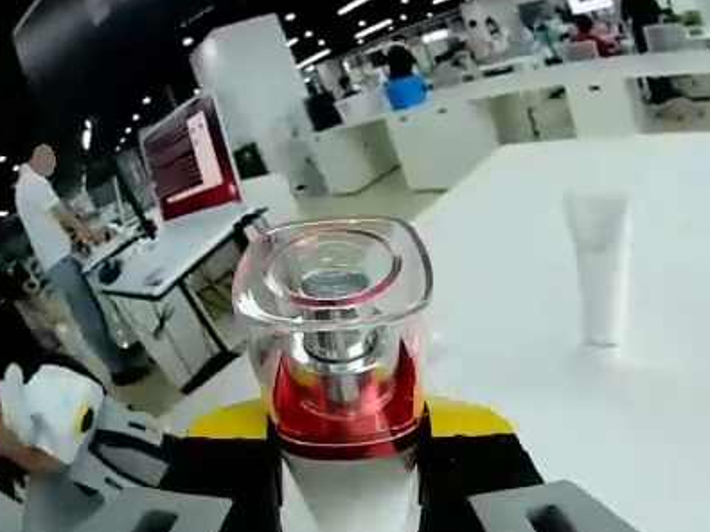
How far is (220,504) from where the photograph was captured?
60 mm

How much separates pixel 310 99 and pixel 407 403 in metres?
4.047

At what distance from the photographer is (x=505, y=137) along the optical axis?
2.985 m

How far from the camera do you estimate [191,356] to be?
75.77 inches

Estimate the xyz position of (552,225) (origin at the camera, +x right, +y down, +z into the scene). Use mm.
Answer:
(351, -67, 610)

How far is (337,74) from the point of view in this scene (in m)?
5.151

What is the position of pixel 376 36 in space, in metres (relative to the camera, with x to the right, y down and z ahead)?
(0.346, -3.520, 5.109)

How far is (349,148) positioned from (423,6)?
120.78 inches

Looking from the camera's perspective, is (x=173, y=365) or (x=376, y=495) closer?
(x=376, y=495)

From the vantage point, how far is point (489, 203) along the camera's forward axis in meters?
0.792

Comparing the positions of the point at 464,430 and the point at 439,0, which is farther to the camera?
the point at 439,0

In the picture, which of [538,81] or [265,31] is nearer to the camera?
[538,81]

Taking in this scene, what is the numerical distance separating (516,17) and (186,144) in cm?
564.8

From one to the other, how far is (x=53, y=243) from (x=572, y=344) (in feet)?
8.309

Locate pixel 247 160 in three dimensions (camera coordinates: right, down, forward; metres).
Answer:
(-1.435, -1.385, 4.786)

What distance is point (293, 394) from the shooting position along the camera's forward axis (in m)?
0.084

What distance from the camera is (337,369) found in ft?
0.259

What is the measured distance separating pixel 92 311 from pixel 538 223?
245.0cm

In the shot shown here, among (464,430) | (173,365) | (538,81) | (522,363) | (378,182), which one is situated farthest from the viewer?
(378,182)

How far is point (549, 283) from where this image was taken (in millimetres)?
488

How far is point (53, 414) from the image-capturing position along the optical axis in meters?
0.186

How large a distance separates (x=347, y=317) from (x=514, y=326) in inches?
16.74

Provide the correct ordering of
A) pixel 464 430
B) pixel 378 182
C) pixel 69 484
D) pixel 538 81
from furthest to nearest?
pixel 378 182
pixel 538 81
pixel 69 484
pixel 464 430
